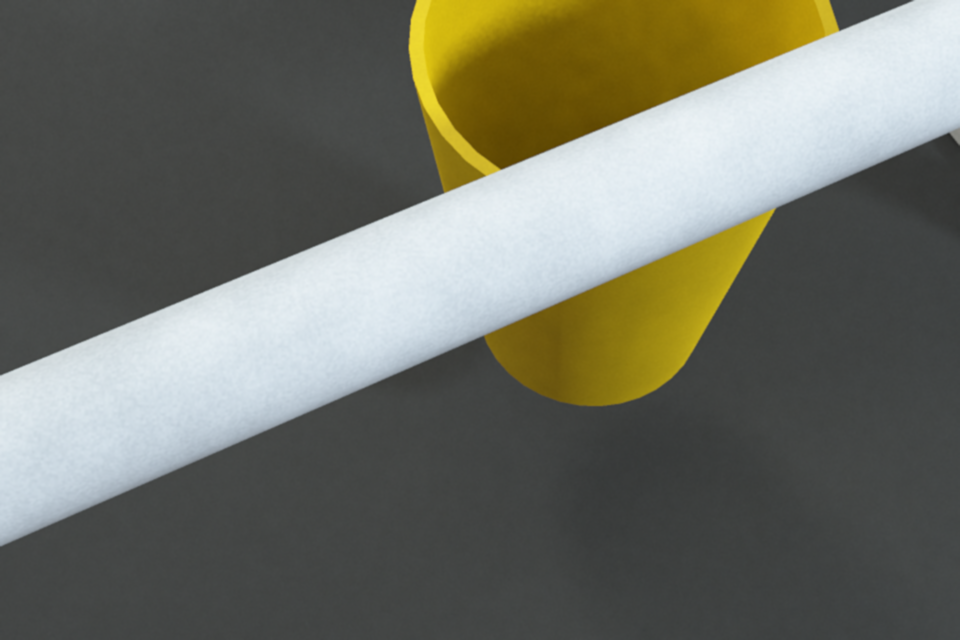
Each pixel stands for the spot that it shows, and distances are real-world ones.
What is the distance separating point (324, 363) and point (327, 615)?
185 millimetres

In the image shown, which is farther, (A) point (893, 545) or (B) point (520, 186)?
(A) point (893, 545)

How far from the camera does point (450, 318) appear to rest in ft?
0.760

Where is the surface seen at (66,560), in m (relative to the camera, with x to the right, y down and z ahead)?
(-0.120, 0.070, 0.402)

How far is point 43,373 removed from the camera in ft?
0.725

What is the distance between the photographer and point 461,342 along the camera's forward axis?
0.788ft

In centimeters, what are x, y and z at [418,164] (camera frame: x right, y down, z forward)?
(-2.1, -5.3, 46.7)

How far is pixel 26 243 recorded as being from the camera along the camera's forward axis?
453 millimetres

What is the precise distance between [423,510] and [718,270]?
0.461ft

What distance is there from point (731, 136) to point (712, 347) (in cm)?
19.9

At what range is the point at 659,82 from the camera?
0.353m

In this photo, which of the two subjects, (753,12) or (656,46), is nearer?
(753,12)

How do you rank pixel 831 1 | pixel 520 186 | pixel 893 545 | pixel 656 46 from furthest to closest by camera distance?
pixel 831 1, pixel 893 545, pixel 656 46, pixel 520 186

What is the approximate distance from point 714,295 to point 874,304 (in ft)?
0.439

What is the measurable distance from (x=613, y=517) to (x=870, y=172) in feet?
0.502

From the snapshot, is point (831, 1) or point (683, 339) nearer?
point (683, 339)

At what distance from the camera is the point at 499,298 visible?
0.234 m

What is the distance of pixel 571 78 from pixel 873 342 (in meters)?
0.145

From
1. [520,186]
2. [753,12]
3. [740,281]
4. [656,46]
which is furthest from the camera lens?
[740,281]

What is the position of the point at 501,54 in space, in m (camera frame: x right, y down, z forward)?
(0.005, -0.065, 0.337)

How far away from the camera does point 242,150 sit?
0.470 meters

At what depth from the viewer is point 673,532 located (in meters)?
0.405

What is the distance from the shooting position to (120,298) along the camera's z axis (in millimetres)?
443
